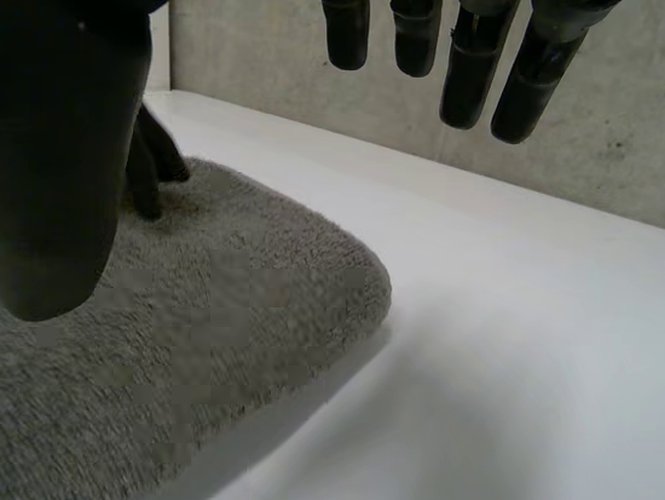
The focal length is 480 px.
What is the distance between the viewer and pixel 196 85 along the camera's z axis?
910mm

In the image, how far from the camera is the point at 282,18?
2.469 ft

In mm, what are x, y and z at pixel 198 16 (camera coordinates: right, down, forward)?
(-243, -425, 854)

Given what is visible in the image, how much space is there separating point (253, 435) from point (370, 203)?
0.33m

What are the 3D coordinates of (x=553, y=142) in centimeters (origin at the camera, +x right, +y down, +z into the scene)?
(27.0, -13.2, 58.5)

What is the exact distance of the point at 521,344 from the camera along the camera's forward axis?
1.128 feet

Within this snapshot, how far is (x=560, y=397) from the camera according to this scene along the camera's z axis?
0.997ft

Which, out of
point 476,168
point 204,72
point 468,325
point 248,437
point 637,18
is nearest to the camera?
point 248,437

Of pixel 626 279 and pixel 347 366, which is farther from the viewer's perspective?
pixel 626 279

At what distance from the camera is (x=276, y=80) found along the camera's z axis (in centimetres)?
79.6

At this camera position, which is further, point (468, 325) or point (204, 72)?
point (204, 72)

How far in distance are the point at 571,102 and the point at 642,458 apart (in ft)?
1.39

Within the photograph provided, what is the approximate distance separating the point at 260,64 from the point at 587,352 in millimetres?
677

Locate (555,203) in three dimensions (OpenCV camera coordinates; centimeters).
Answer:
(27.0, -5.6, 58.0)

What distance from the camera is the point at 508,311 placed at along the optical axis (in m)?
0.38

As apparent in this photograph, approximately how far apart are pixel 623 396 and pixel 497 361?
7.9 cm

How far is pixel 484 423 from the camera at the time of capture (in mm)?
281

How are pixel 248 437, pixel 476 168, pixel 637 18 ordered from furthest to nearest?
1. pixel 476 168
2. pixel 637 18
3. pixel 248 437

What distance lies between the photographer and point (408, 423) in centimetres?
27.6

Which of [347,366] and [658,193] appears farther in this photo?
[658,193]

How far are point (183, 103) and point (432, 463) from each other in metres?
0.77

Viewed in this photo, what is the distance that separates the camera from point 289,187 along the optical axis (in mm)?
552

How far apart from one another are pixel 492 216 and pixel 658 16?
0.856 feet
